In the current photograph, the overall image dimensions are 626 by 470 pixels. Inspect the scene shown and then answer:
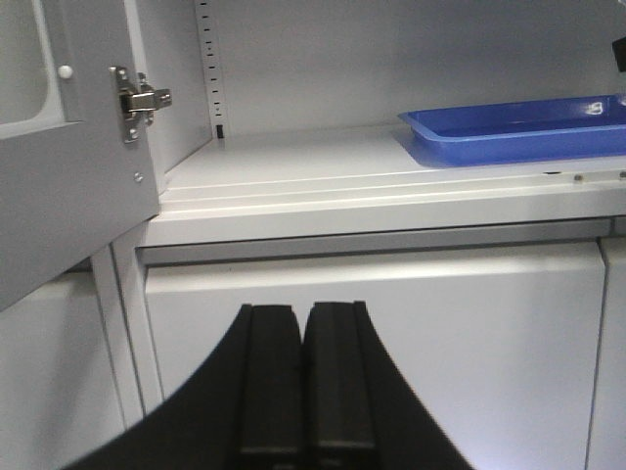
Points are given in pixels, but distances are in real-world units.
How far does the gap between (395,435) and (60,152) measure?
0.31m

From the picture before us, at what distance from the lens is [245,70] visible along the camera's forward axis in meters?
0.81

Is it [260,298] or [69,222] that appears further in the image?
[260,298]

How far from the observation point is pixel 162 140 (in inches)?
22.75

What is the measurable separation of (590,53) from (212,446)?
92.6cm

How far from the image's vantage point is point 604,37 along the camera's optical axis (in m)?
0.79

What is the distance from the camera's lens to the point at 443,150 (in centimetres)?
49.2

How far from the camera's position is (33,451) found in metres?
0.48

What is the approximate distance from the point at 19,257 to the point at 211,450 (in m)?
0.26

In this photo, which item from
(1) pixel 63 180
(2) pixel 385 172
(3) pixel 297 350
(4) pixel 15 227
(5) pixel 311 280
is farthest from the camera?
(2) pixel 385 172

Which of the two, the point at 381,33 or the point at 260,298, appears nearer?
the point at 260,298

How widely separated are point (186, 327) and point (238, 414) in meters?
0.40

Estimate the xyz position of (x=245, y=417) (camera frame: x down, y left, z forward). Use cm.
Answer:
(3.1, 0.9, 7.4)

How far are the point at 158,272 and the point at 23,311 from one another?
121mm

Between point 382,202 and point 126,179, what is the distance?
0.22m

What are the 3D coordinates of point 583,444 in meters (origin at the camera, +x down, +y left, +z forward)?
(0.226, -0.275, 0.475)

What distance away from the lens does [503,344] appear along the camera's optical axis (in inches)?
17.64

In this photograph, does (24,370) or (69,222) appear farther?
(24,370)

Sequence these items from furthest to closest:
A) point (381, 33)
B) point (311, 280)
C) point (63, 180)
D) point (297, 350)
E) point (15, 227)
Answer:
point (381, 33), point (311, 280), point (63, 180), point (15, 227), point (297, 350)

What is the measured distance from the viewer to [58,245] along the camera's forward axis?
12.12 inches

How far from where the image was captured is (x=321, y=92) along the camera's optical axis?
823 millimetres

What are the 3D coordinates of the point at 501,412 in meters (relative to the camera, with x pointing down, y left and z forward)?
(0.192, -0.191, 0.470)

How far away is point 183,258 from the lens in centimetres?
44.6
